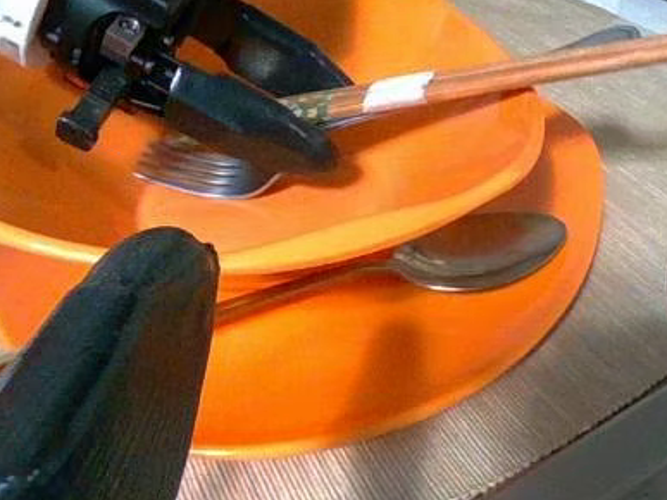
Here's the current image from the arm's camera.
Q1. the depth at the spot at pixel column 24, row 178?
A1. Its depth is about 23.2 centimetres.

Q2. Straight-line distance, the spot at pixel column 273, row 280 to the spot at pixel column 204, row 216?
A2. Close to 4.8 centimetres.

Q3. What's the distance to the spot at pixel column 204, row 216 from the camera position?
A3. About 25.5 centimetres from the camera.

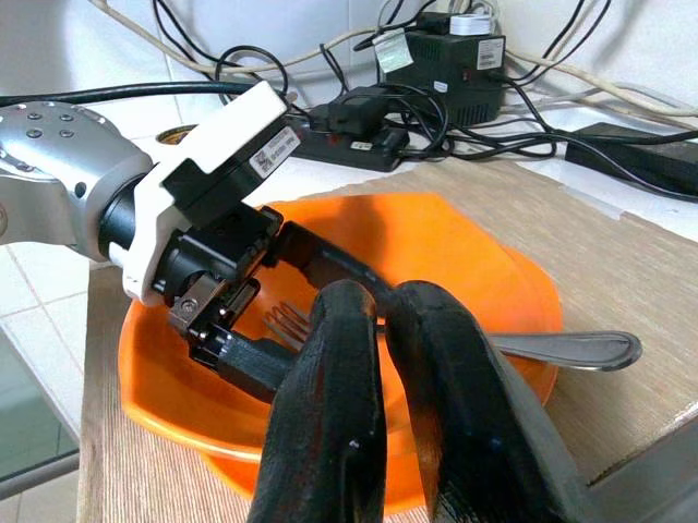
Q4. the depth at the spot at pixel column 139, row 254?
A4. Its depth is about 17.9 centimetres.

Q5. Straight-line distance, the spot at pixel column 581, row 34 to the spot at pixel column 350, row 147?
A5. Close to 29.4 centimetres.

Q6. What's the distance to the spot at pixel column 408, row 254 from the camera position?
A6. About 27.5 centimetres from the camera.

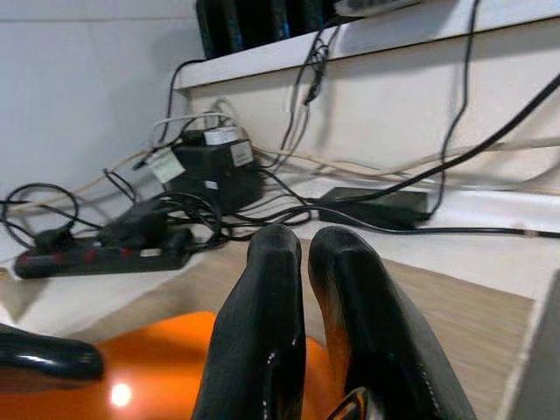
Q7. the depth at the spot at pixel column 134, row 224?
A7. Its depth is about 41.2 centimetres.

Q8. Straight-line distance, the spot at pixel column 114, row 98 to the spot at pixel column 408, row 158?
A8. Close to 51.8 centimetres.

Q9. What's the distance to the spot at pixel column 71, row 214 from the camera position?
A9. About 60.3 centimetres from the camera.

